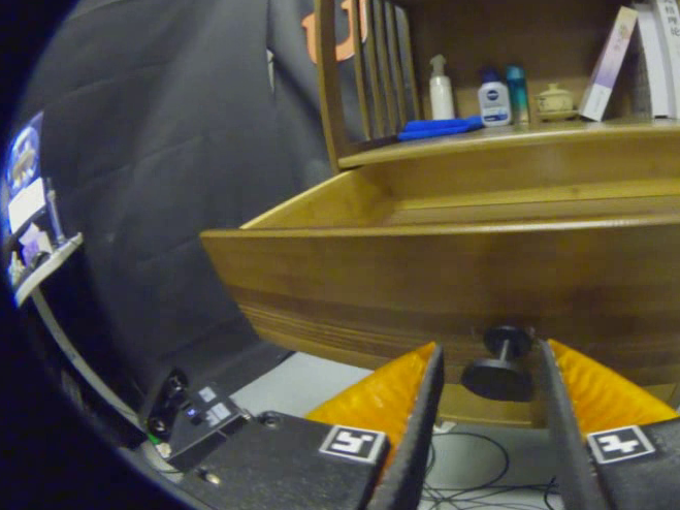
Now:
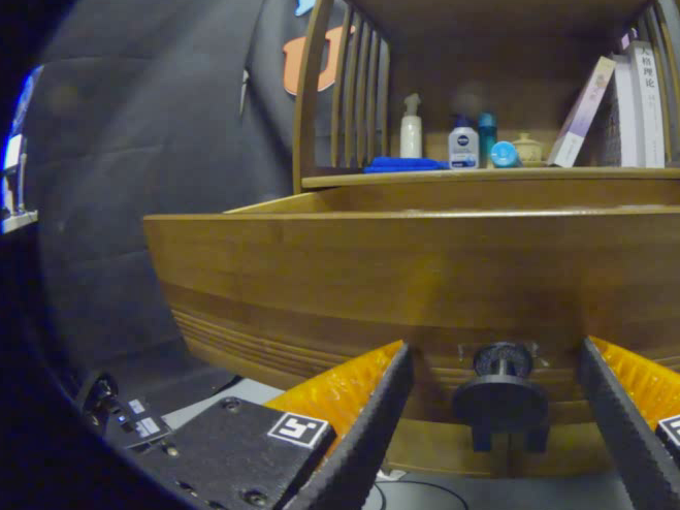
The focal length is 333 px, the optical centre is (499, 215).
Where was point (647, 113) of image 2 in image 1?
[675, 61]
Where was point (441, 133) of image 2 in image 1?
[470, 89]
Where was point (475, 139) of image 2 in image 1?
[504, 93]
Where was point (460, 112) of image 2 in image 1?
[488, 65]
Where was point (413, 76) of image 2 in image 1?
[436, 35]
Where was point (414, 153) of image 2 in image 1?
[446, 112]
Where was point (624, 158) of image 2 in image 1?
[655, 106]
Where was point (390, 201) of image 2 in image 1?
[424, 169]
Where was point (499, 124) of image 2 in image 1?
[528, 75]
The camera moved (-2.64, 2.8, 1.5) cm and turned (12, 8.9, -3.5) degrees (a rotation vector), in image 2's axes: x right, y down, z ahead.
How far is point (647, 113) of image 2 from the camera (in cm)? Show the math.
Match in image 1: (675, 61)
Lens distortion: too large to triangulate
Depth by eye ≈ 49.1 cm
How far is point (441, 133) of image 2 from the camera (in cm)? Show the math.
Match in image 1: (470, 89)
Lens distortion: too large to triangulate
Depth by eye ≈ 69.9 cm
